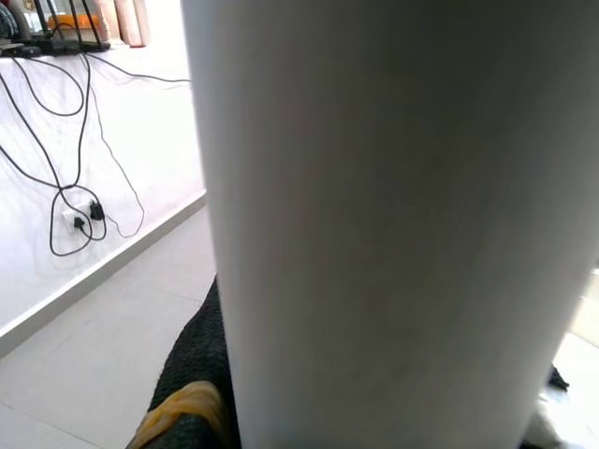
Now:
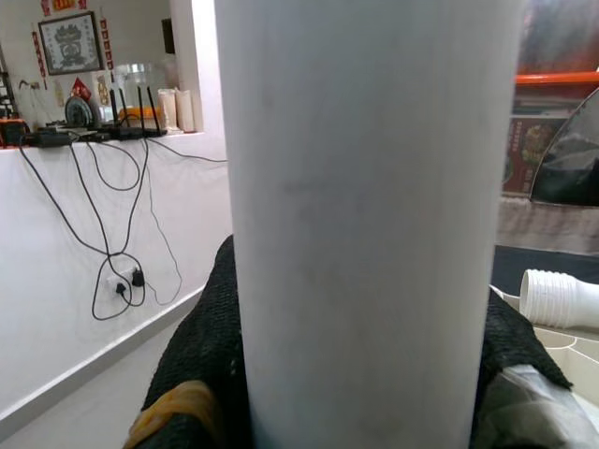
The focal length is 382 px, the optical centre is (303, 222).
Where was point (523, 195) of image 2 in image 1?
hidden
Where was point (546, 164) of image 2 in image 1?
hidden
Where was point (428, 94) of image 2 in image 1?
out of view
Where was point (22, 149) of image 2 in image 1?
out of view
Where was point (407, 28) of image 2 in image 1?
out of view
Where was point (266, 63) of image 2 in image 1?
out of view
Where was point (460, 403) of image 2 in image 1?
out of view
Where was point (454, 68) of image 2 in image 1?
out of view
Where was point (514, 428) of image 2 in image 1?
out of view
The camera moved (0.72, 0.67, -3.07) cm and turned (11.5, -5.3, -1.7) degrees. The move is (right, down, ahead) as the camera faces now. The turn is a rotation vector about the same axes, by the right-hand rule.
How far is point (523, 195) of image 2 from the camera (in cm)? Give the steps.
Match in image 1: hidden, so can't triangulate
Estimated depth ≈ 86.9 cm
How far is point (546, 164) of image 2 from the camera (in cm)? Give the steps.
Match in image 1: hidden, so can't triangulate
Estimated depth ≈ 83.8 cm
